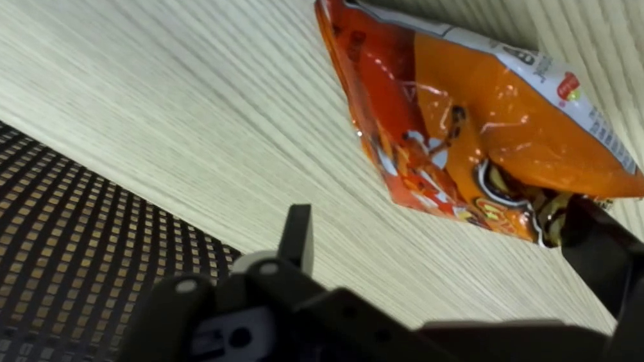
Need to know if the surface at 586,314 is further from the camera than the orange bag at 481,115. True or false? true
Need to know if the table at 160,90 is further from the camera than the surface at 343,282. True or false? false
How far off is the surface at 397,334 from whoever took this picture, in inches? about 3.3 inches
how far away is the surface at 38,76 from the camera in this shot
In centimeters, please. about 19.9 centimeters
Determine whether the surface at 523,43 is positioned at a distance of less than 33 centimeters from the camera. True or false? true
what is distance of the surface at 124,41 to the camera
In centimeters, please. about 18.1 centimeters
